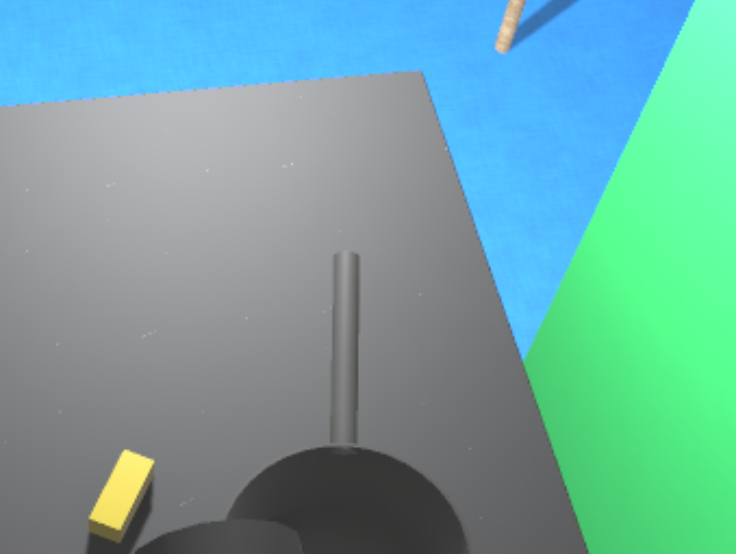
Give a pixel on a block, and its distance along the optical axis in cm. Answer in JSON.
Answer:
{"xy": [120, 496], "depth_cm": 121.9}

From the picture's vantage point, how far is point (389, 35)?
8.777ft

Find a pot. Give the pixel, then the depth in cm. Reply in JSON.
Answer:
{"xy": [365, 542], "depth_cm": 125.3}

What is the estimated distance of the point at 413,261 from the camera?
4.675 ft

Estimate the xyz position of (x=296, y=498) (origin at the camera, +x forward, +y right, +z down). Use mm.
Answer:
(1240, -61, 186)

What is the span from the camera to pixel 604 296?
6.282ft

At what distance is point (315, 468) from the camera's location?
3.941 ft

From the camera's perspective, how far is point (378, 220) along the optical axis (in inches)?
56.90

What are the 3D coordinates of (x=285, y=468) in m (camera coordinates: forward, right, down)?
(1.180, -0.066, 0.153)

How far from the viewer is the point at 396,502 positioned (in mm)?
1228

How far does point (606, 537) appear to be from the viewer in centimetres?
200.6

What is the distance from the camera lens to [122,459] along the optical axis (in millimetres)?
1237
